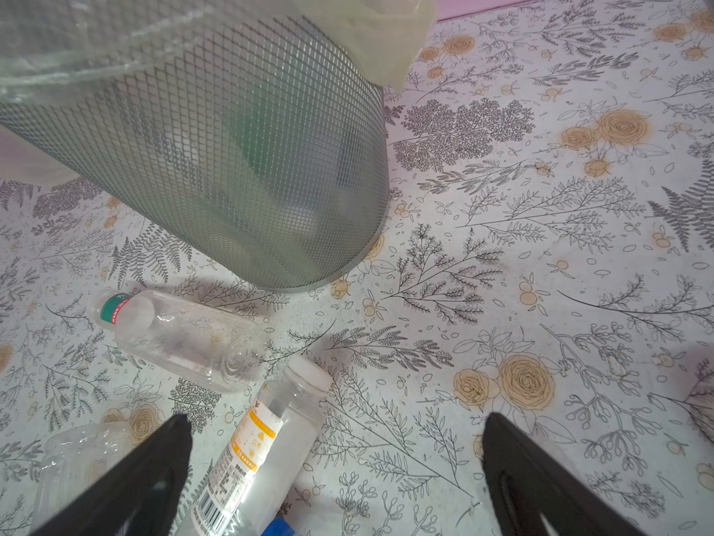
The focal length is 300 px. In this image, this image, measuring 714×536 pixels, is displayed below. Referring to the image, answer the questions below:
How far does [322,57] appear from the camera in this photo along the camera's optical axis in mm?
138

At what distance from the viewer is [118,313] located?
0.967ft

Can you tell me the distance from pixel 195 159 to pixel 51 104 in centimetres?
5.2

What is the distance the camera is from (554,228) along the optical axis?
0.975ft

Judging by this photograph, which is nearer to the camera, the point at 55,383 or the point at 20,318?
the point at 55,383

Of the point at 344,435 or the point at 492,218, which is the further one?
the point at 492,218

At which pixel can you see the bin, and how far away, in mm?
(214, 163), 145 mm

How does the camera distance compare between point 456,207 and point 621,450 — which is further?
point 456,207

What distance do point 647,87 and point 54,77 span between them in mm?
491

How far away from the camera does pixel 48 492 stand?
0.29m

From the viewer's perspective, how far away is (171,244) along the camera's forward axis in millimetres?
386

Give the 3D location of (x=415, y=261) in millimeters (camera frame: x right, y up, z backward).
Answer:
(58, 7, -310)

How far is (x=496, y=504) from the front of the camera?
9.3 centimetres

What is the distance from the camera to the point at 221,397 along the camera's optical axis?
295 mm

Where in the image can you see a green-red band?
[115,309]

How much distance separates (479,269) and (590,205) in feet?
0.39

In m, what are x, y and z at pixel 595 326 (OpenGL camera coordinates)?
(0.193, -0.044, -0.259)

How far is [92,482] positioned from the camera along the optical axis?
11.18 inches

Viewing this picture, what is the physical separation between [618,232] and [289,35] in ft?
1.03
